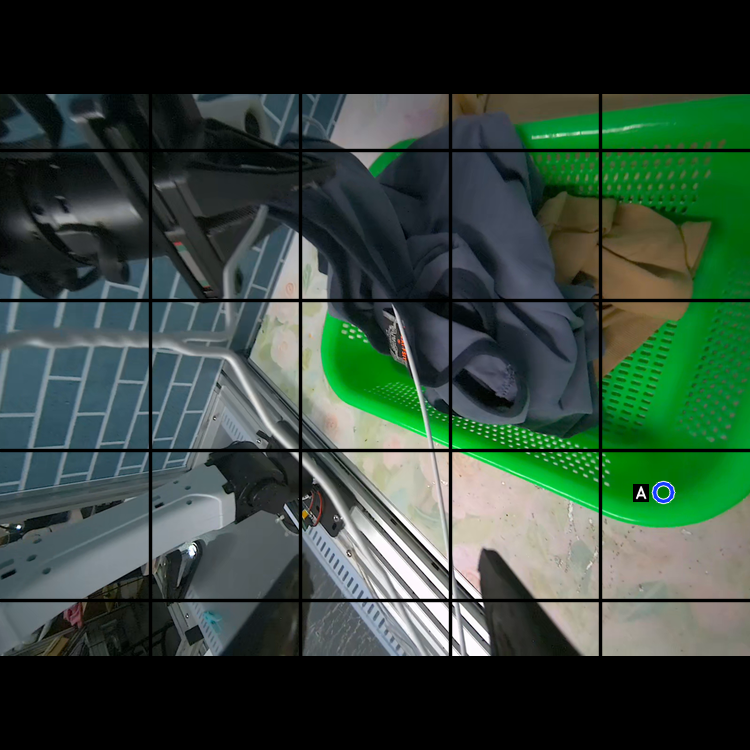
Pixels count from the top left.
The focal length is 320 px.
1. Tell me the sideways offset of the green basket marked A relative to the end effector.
0.188 m to the right, approximately.
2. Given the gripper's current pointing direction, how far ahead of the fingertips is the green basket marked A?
Approx. 0.102 m.
